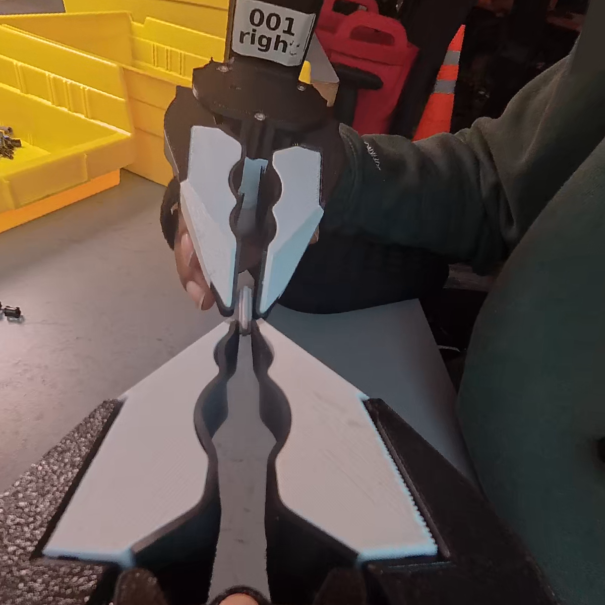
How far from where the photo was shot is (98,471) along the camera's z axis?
6.8 cm

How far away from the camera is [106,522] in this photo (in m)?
0.059

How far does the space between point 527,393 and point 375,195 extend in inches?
7.81

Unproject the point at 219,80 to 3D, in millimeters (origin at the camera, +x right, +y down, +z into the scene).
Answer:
(-47, -113, 228)

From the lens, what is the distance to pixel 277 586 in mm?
159

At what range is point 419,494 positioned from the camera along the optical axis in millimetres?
72

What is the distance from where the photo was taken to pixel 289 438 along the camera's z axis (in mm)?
82

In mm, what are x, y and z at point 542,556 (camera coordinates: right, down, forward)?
(104, 114, 176)

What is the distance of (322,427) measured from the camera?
3.41 inches

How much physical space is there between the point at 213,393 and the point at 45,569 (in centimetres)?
5.1

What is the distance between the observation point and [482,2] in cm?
353.5

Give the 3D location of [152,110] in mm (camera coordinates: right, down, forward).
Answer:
(-144, -172, 387)

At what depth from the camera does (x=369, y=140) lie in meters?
0.367

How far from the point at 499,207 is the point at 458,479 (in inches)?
13.89

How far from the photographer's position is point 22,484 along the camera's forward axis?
0.207ft
